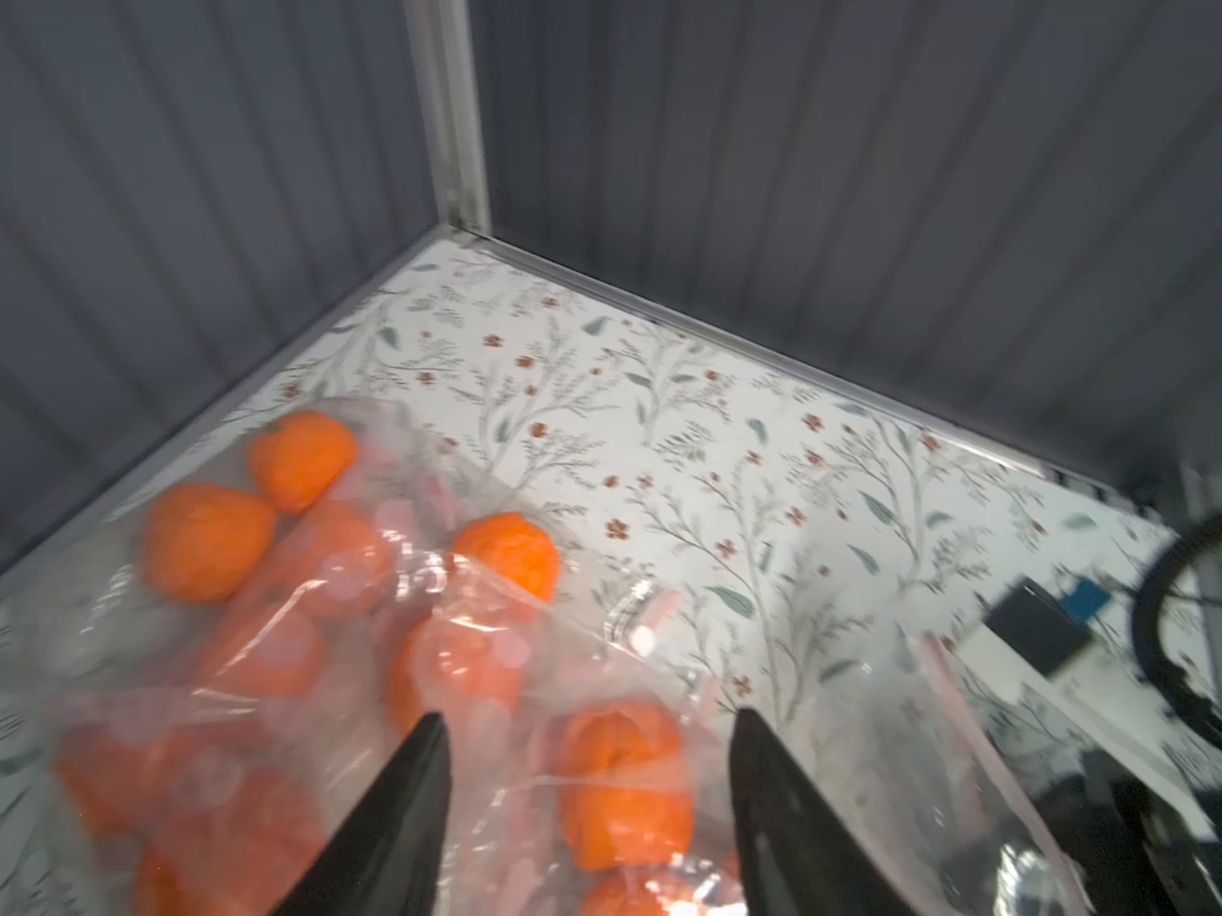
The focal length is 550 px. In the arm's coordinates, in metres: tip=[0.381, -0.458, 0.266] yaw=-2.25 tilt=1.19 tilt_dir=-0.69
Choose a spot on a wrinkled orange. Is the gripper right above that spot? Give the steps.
Wrinkled orange: at (626, 805)
Where the gripper would land: (571, 858)
Offset right in the image ~ 0.025 m
Offset up in the image ~ 0.017 m
Image right, in the arm's axes = (cos(yaw), sin(yaw)) = (cos(-2.25), sin(-2.25)) = (-0.628, -0.778)
Image up, in the arm's axes = (-sin(yaw), cos(yaw)) = (0.778, -0.628)
Move = offset right * image right + offset up * image up = 0.025 * (-0.628, -0.778) + 0.017 * (0.778, -0.628) = (-0.002, -0.030) m
New position = tip + move = (0.381, -0.458) + (-0.002, -0.030) = (0.379, -0.488) m
Length of the move = sqrt((-0.002)**2 + (-0.030)**2) = 0.030 m
Lined up (within 0.02 m)? 0.030 >= 0.02, so no
